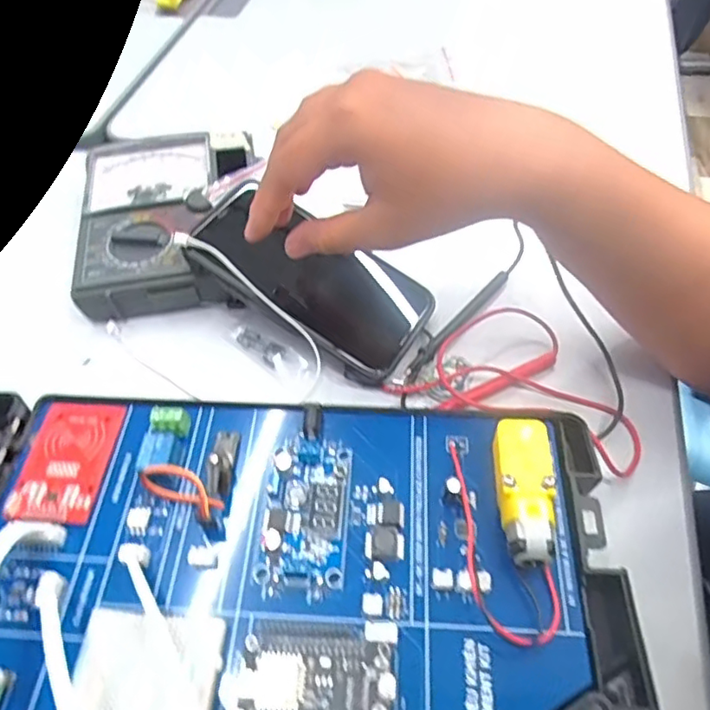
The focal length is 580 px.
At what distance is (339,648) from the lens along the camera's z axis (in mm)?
228

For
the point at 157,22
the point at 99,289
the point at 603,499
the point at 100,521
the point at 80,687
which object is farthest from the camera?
the point at 157,22

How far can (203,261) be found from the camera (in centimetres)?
35.0

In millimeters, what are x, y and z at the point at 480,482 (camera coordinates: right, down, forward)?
(60, 61, 280)

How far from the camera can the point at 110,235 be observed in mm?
381

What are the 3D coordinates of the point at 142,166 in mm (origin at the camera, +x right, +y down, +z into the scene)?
(-157, -139, 431)

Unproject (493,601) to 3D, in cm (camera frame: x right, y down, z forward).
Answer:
(6.0, 10.5, 25.0)

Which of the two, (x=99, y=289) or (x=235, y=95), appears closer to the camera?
(x=99, y=289)

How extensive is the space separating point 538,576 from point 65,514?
21.6 cm

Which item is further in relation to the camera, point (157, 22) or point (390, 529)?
point (157, 22)

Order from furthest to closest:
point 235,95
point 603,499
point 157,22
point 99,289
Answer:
point 235,95
point 157,22
point 99,289
point 603,499

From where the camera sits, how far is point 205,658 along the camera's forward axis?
231 millimetres

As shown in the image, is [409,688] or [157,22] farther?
[157,22]

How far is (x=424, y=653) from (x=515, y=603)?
0.044 metres

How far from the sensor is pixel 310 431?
0.960 feet

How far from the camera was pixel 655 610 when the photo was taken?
27.4cm

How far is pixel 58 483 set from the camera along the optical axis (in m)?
0.279

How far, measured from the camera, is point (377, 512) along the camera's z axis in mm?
270

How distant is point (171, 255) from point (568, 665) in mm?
307

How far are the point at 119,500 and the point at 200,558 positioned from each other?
0.175 ft

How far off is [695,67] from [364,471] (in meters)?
1.689

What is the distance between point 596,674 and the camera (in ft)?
0.764

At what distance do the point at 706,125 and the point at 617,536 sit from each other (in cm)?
149.8
